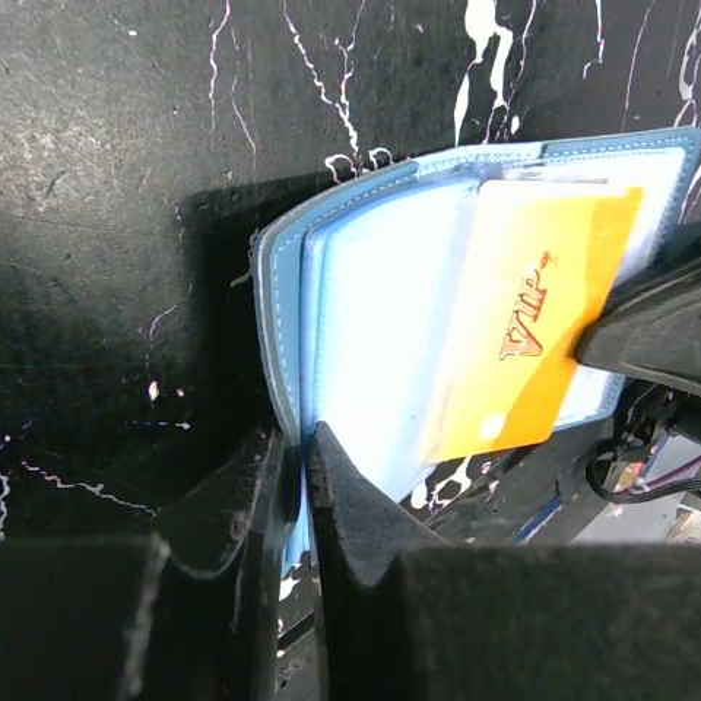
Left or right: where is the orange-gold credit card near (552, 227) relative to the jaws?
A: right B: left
A

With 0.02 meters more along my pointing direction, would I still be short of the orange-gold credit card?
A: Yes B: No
A

